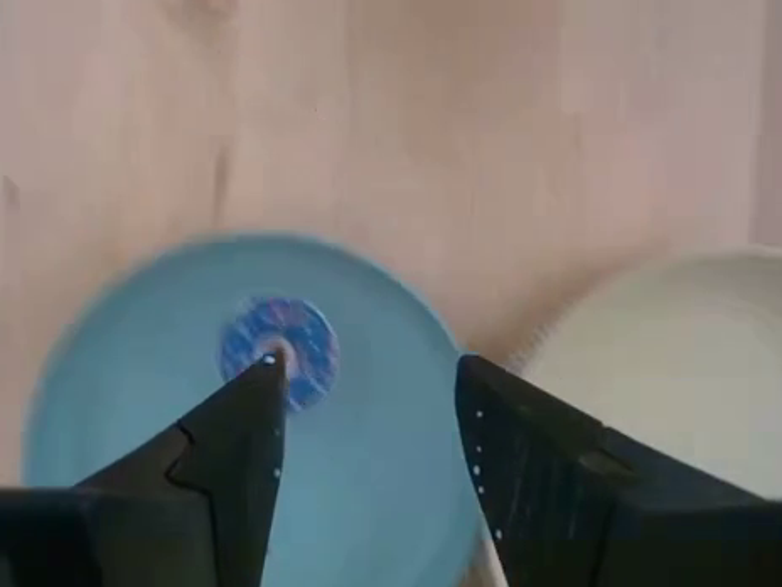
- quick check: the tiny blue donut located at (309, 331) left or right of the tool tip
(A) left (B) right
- (A)
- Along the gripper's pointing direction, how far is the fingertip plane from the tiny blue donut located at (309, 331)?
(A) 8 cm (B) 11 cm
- (B)
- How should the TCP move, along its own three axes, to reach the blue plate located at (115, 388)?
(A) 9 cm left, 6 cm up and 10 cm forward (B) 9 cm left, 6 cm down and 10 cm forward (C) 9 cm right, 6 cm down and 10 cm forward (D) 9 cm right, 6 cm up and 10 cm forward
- (B)
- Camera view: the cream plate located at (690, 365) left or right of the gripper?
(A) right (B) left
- (A)
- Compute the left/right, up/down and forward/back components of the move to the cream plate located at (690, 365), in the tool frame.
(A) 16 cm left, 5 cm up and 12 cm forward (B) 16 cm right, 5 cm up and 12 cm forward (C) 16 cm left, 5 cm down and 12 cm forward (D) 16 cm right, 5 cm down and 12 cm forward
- (D)
